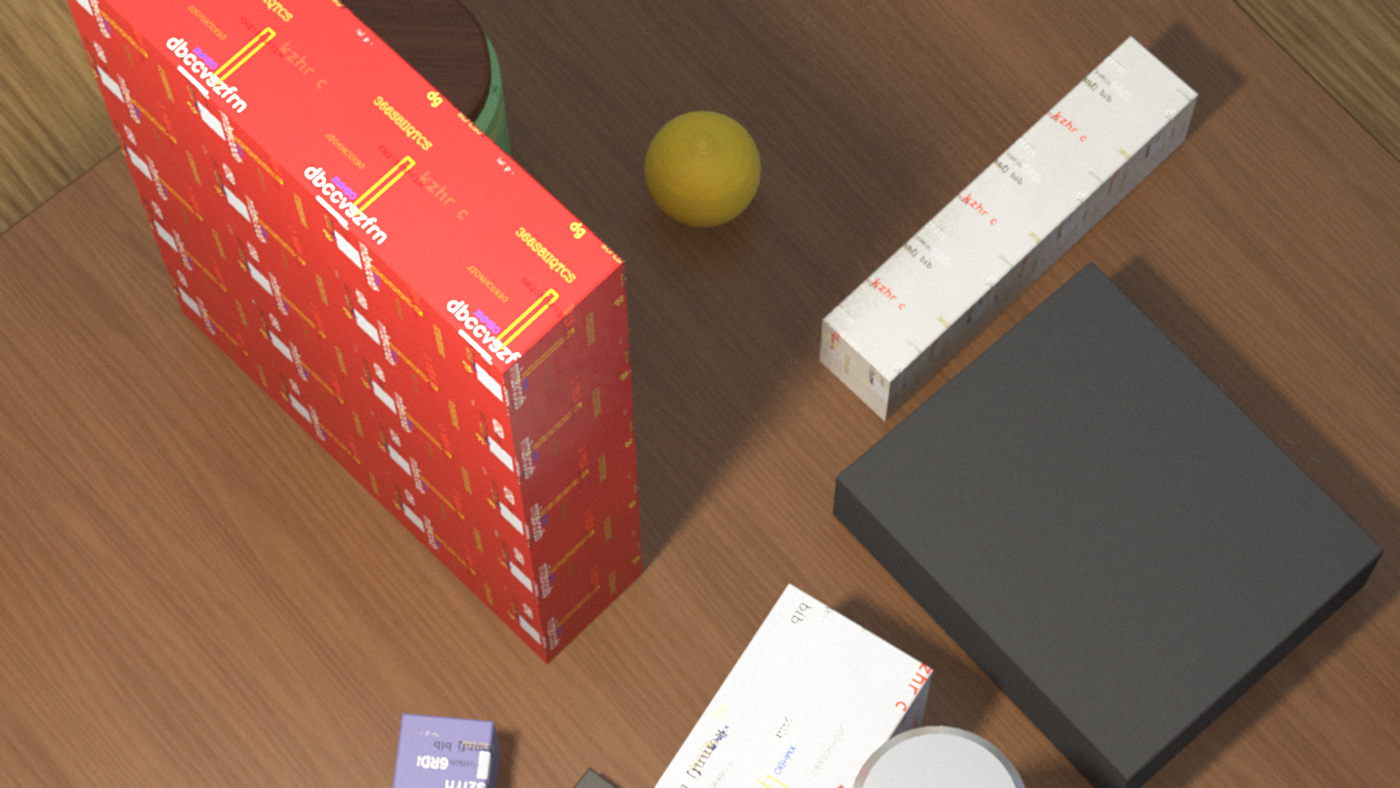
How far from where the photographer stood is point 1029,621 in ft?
4.430

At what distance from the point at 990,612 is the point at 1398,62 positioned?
1.129m

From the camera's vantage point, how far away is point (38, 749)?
54.37 inches

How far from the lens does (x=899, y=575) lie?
139.5cm

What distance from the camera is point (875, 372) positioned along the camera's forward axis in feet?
4.574

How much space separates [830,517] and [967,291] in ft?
0.355

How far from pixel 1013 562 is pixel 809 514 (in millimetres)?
98

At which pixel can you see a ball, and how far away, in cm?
[702,169], 142.2 cm

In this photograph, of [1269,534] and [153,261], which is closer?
[1269,534]

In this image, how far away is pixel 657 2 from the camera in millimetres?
1502

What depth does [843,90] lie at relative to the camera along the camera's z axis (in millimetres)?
1486

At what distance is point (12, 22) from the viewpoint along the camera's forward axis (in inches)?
93.99

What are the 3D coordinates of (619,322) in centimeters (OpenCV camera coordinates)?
(-2.7, -2.4, 115.1)

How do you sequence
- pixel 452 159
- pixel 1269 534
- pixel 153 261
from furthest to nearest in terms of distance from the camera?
pixel 153 261 > pixel 1269 534 > pixel 452 159

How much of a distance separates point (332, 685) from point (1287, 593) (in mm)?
382

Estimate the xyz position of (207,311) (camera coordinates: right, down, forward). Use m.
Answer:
(-0.200, -0.034, 1.404)

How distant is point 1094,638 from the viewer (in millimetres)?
1348

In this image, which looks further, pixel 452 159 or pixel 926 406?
pixel 926 406
